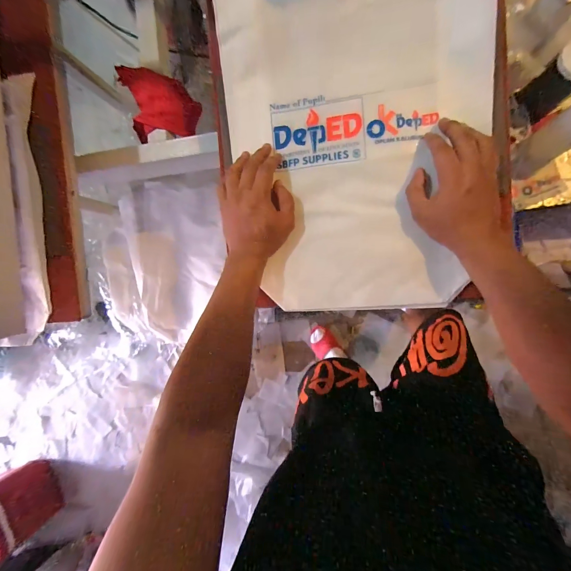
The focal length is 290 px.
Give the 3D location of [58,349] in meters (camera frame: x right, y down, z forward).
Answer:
(-1.188, 0.336, 1.504)

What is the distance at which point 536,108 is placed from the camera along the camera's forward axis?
2.265ft

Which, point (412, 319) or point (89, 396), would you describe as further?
point (89, 396)

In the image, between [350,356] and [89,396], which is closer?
[350,356]

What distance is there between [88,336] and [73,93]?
3.734 ft

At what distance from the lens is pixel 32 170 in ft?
1.56

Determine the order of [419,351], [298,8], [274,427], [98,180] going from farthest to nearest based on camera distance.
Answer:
[274,427]
[98,180]
[419,351]
[298,8]

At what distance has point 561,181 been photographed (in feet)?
2.49

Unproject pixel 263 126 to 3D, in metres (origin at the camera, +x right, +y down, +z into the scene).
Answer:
(-0.033, -0.235, 0.424)

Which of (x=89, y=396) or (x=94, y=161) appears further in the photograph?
(x=89, y=396)

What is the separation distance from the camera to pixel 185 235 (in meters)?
0.82

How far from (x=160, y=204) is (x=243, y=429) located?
1201mm

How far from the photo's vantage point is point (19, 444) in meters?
1.77

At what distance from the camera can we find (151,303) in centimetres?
86.5

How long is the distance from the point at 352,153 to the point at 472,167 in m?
0.15

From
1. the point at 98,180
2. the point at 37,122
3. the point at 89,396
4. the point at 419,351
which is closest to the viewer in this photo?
the point at 37,122

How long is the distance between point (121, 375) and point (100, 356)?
0.18 metres

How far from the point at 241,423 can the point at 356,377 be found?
0.98 meters

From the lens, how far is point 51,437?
1.73 metres

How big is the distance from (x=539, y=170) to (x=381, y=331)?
2.633 ft

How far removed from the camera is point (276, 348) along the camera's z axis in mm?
1405

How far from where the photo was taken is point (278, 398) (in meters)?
1.45

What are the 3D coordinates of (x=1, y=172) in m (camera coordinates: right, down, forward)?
(-0.398, -0.159, 0.403)
